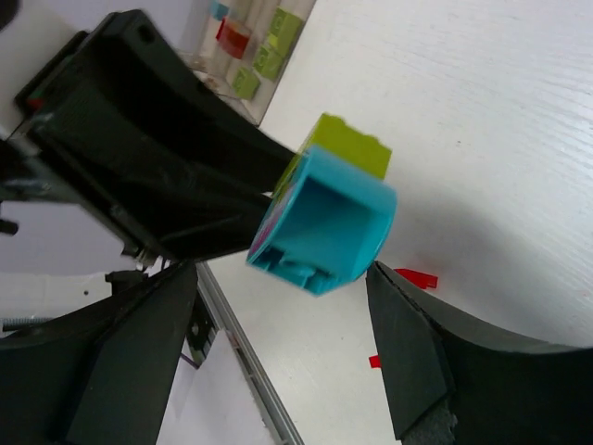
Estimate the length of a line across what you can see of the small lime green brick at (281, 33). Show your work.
True size ~ 3.5 cm
Opposite edges: (269, 27), (294, 39)
Apparent size = sqrt((294 - 269)**2 + (39 - 27)**2) = 28 px
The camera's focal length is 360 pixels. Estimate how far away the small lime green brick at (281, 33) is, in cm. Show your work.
Depth = focal length * true size / apparent size = 360 * 3.5 / 28 = 45.0 cm
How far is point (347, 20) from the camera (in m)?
0.374
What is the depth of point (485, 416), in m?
0.062
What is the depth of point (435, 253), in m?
0.283
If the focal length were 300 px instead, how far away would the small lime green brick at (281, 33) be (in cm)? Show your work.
Depth = focal length * true size / apparent size = 300 * 3.5 / 28 = 37.5 cm
